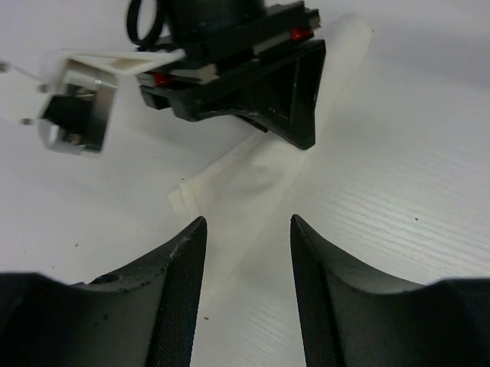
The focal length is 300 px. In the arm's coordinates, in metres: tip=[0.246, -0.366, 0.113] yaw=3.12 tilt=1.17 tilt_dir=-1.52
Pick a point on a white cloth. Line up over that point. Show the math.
White cloth: pixel (239, 193)
Spot straight below the gripper: (269, 240)
Offset right in the image ~ -0.023 m
Offset up in the image ~ 0.040 m
Image right, in the arm's axes = (cos(yaw), sin(yaw)) = (cos(3.12), sin(3.12)) = (-1.000, 0.022)
Image up, in the arm's axes = (-sin(yaw), cos(yaw)) = (-0.022, -1.000)
Move = offset right * image right + offset up * image up = -0.023 * (-1.000, 0.022) + 0.040 * (-0.022, -1.000) = (0.022, -0.041) m
Goal = tip + move = (0.246, -0.366) + (0.022, -0.041) = (0.268, -0.407) m
Length of the move = sqrt(0.022**2 + (-0.041)**2) = 0.047 m
Lined up before moving (within 0.02 m)? 0.047 >= 0.02, so no
